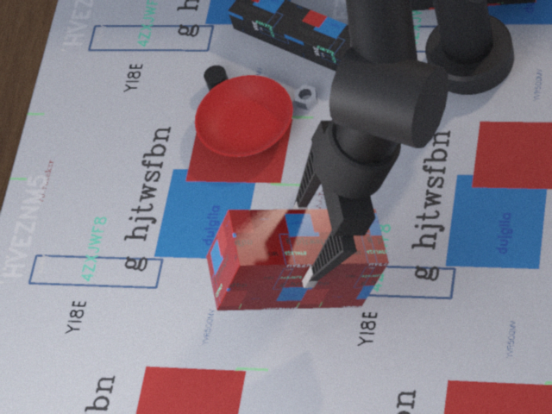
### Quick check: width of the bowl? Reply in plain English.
To fit around the bowl, the fingers should spread 0.4 ft.

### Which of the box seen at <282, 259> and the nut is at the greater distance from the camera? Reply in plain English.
Between the box seen at <282, 259> and the nut, the more distant from the lens is the nut.

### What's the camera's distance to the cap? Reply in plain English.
The distance from the camera to the cap is 8.0 ft.

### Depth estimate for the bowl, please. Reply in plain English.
The estimated depth of the bowl from the camera is 7.9 ft.

